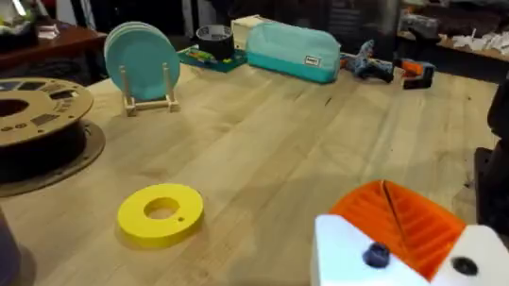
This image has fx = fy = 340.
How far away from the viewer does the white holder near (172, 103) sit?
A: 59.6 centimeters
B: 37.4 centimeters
A
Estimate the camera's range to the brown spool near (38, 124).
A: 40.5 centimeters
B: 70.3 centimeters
A
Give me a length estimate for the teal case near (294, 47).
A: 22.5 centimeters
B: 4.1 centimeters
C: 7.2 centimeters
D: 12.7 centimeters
A
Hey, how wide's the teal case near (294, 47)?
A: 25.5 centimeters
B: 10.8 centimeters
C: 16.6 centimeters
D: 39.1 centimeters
B
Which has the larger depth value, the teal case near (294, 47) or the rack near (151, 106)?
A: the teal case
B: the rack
A
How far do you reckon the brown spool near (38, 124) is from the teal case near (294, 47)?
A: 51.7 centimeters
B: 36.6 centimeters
A
